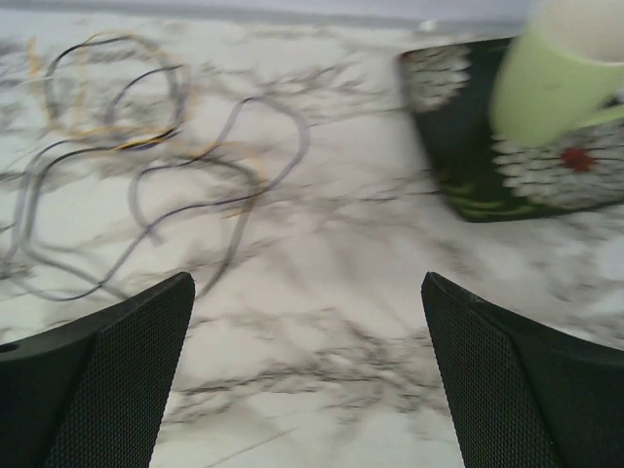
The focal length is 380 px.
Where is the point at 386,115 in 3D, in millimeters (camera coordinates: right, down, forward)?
(71, -118, 373)

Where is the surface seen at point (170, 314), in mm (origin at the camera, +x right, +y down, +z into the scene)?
(-47, 26, 125)

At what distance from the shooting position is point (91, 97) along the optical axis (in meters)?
0.39

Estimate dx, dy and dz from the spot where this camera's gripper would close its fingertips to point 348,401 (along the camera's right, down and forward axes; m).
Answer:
(0.030, 0.097, 0.118)

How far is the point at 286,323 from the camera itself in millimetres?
290

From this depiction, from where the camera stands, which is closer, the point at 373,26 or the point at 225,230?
the point at 225,230

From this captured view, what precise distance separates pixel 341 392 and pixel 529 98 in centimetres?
26.3

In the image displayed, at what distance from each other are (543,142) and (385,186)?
0.467 feet

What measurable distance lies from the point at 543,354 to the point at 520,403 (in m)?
0.01

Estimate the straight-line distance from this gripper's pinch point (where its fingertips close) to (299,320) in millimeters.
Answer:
149

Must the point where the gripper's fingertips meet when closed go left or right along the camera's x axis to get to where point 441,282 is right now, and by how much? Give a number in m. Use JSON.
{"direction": "right", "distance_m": 0.050}

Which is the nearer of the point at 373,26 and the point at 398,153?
the point at 398,153

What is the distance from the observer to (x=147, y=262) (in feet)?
1.02

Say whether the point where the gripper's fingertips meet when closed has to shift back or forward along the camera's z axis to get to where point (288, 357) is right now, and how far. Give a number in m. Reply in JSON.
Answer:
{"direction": "forward", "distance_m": 0.131}

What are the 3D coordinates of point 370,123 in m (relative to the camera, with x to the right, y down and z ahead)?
(0.054, -0.109, 0.369)

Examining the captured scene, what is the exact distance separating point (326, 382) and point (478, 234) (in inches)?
6.80

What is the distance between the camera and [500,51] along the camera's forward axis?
0.38 meters

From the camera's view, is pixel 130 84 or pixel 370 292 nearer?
pixel 370 292

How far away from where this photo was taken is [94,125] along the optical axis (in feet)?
1.22

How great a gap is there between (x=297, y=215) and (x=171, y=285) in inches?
8.11

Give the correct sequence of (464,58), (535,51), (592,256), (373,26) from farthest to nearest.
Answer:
1. (373,26)
2. (464,58)
3. (592,256)
4. (535,51)

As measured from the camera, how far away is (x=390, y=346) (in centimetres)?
28.2

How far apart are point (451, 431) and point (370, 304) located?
0.332ft

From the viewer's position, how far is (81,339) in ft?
0.27

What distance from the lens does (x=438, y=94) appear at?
0.37 metres

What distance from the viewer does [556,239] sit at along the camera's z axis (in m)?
0.32

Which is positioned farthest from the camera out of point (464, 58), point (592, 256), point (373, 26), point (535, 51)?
point (373, 26)
